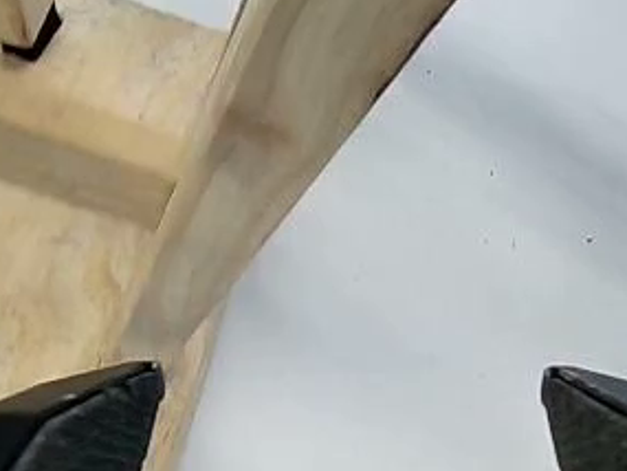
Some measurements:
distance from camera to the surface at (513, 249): 33.8 cm.
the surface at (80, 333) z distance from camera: 21.5 cm.
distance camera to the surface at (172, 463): 21.1 cm.
